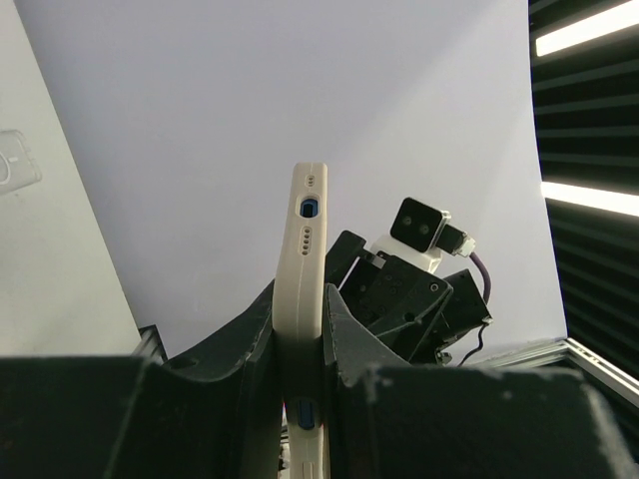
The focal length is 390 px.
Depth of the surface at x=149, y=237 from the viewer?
80.3 centimeters
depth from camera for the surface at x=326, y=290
12.9 centimeters
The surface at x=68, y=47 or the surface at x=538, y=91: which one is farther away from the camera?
the surface at x=538, y=91
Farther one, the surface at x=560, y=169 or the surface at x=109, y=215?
the surface at x=560, y=169
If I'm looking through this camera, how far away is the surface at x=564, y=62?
222.3 centimeters
